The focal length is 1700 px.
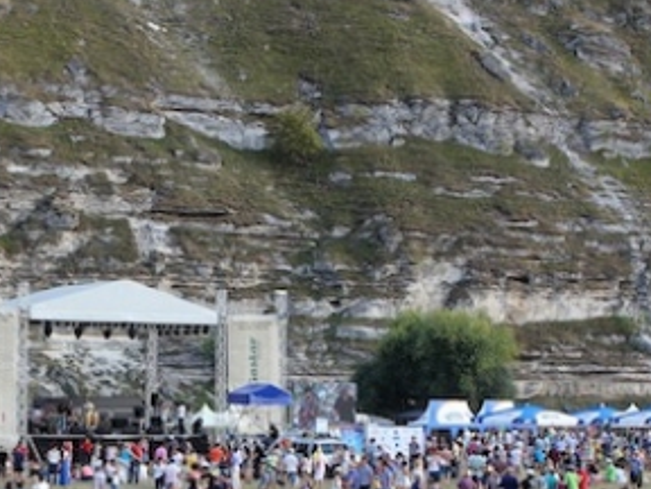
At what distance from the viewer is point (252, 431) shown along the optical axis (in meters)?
51.1

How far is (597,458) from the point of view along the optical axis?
46.4 metres

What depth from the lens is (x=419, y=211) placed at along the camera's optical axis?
261ft

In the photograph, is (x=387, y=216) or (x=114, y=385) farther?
(x=387, y=216)

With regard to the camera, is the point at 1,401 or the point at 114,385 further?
the point at 114,385

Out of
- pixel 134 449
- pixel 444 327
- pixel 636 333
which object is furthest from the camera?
pixel 636 333

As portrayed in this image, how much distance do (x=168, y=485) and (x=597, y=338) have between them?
45599 mm

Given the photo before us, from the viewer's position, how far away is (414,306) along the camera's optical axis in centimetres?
7448

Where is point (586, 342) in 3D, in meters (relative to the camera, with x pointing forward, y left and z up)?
(75.23, -11.26, -4.29)

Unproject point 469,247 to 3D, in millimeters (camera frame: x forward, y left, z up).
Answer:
(77826, -6422, -172)

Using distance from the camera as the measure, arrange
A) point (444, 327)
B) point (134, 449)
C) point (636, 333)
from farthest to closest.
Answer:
point (636, 333) > point (444, 327) > point (134, 449)

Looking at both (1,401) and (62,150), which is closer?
(1,401)

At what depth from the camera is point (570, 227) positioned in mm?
80890

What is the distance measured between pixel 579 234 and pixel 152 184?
19932 mm

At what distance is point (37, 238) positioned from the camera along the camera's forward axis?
7296 cm

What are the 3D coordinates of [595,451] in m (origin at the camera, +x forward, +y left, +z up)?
(47.95, -7.45, -5.75)

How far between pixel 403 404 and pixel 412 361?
5.77 ft

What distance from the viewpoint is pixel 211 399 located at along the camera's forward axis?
6444 cm

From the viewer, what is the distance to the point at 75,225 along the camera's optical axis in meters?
74.0

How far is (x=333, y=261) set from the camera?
75665 mm

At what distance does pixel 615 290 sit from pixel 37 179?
26345 mm

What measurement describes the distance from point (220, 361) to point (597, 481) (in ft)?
45.0

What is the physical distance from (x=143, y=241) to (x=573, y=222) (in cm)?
2067
